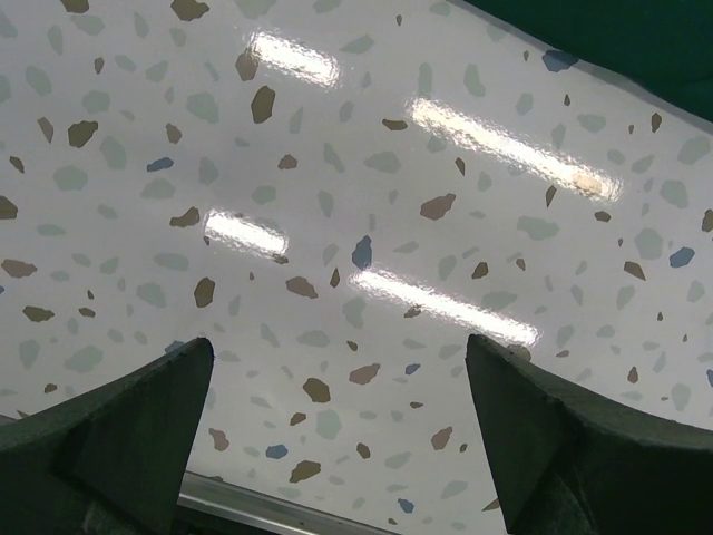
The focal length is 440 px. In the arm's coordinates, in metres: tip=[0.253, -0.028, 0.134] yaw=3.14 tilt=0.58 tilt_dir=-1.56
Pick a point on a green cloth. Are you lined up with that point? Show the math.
Green cloth: at (657, 41)
Spot straight below the gripper: (349, 258)
Error right in the image ≈ 0.163 m
Error up in the image ≈ 0.121 m
Image right, in the arm's axes = (cos(yaw), sin(yaw)) = (cos(3.14), sin(3.14)) = (-1.000, 0.002)
Image up, in the arm's axes = (-sin(yaw), cos(yaw)) = (-0.002, -1.000)
Move = error right * image right + error up * image up = 0.163 * (-1.000, 0.002) + 0.121 * (-0.002, -1.000) = (-0.163, -0.121) m
New position = tip + move = (0.253, -0.028) + (-0.163, -0.121) = (0.090, -0.149) m
Length of the move = sqrt((-0.163)^2 + (-0.121)^2) = 0.203 m
Lined up (within 0.02 m)? 0.203 >= 0.02, so no
